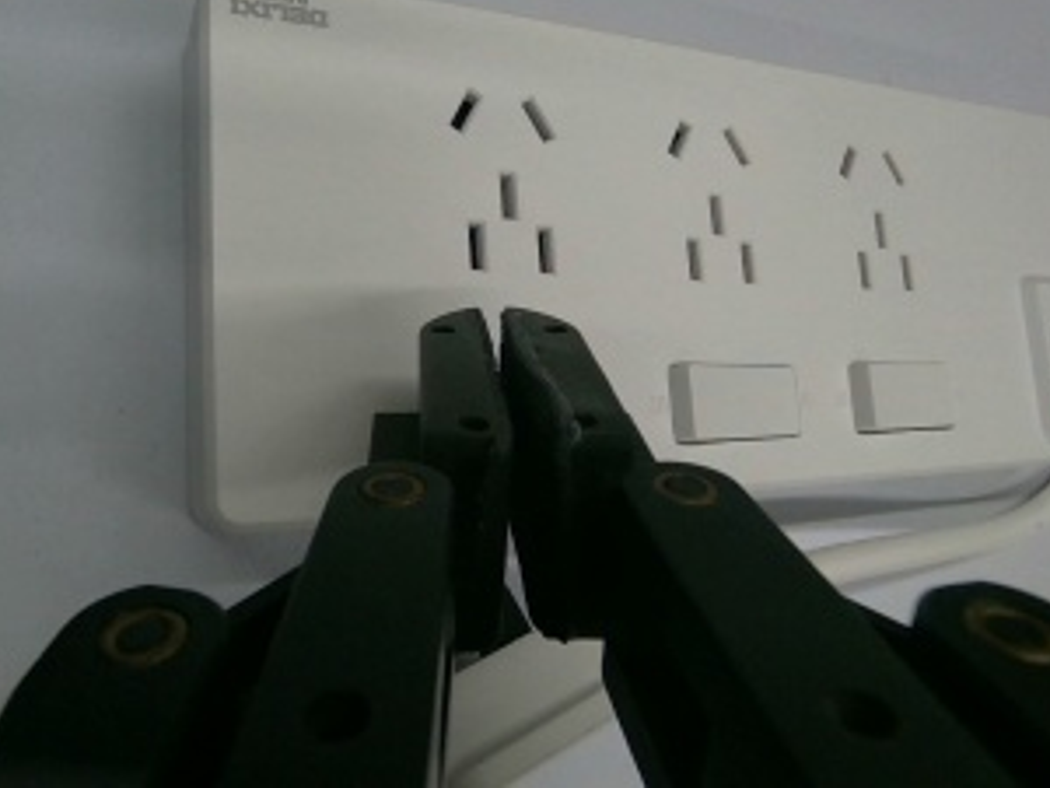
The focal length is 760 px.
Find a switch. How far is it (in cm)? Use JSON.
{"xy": [736, 404], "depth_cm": 13.8}
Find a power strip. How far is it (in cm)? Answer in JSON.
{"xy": [803, 239], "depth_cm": 15.1}
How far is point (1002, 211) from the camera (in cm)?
17.6
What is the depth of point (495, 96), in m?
0.13
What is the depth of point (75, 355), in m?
0.12
